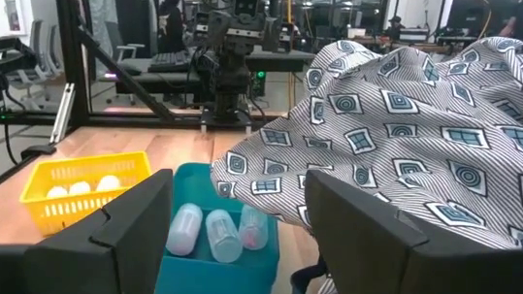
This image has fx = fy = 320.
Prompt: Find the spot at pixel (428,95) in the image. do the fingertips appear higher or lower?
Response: lower

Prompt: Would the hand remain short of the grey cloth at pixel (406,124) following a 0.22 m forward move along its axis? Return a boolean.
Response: false

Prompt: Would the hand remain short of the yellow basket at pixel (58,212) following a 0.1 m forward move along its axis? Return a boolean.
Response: true

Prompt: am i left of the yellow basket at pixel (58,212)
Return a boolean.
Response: false

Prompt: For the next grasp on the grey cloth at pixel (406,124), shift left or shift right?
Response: right

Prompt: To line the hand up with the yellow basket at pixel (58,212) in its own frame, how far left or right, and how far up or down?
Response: left: 0.196 m, down: 0.167 m

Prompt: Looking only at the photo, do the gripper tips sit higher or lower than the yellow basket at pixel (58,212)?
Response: higher

